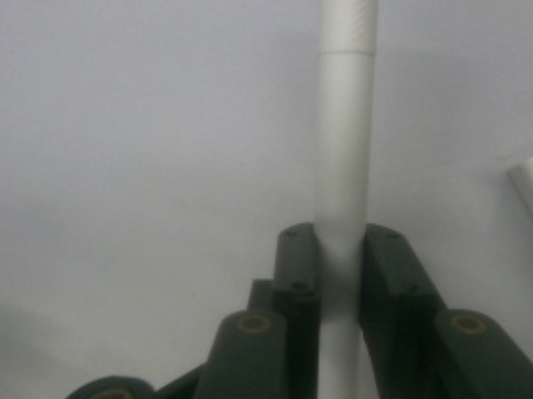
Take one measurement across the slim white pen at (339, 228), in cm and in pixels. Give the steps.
Physical size ≈ 1.1 cm
Opposite edges: (315, 227), (364, 230)
Size in pixels = √((364 - 315)² + (230 - 227)²) = 49 px
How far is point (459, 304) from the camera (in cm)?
13.4
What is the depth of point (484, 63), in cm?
12.5
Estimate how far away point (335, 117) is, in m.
0.082
